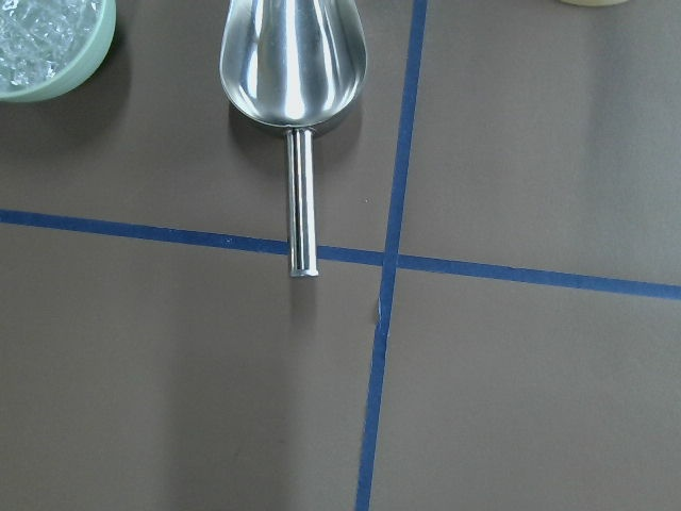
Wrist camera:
> How far off is point <516, 472> from whoever took this picture?
350 mm
> how far is it point <279, 116> to point <468, 485>
290 mm
> Is distance camera to point <279, 116> smaller than 800 mm? (yes/no)
yes
> What depth does the camera see point <221, 170> at?
358 mm
> Please estimate how far point <389, 495> lies from point <221, 170>.
262 mm
> what depth is point <263, 404> at
352 mm
> What's the z-distance of point <31, 185> from the camera?
358 mm
